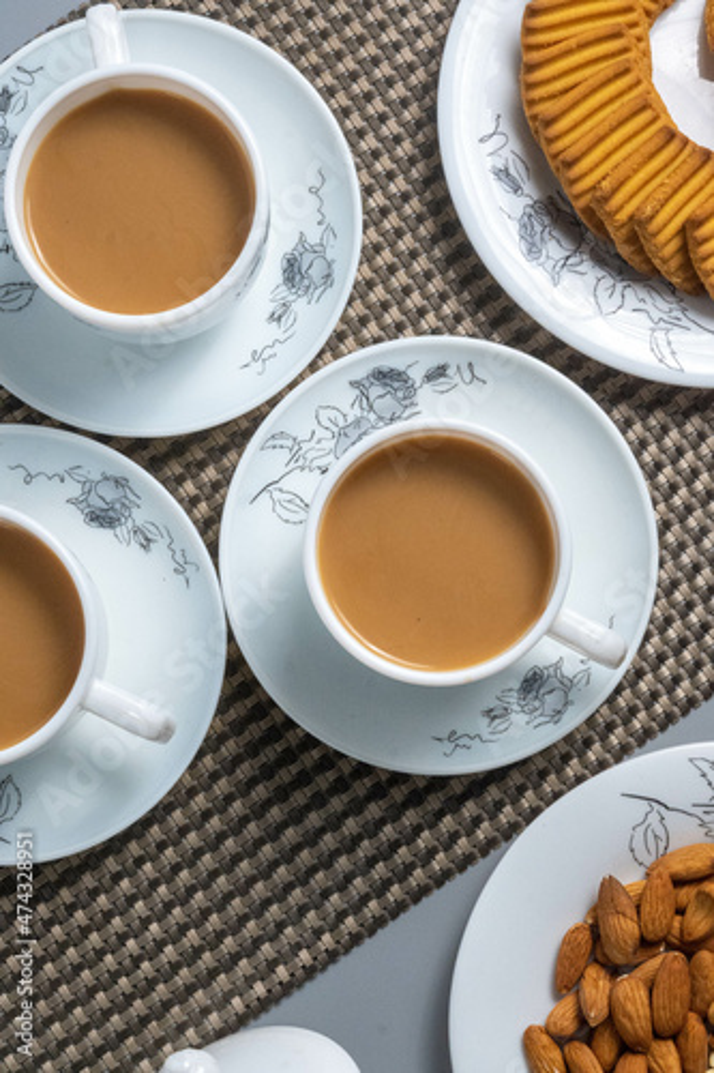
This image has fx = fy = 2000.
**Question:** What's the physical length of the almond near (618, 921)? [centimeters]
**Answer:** 2.7 centimeters

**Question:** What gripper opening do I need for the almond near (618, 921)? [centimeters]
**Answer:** 1.2 centimeters

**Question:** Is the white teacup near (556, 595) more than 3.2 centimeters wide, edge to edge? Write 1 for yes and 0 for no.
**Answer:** 1

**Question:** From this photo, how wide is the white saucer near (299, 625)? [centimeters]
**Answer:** 13.3 centimeters

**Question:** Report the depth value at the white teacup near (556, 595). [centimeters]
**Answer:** 57.7 centimeters

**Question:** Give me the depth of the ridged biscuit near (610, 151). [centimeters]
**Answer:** 61.5 centimeters

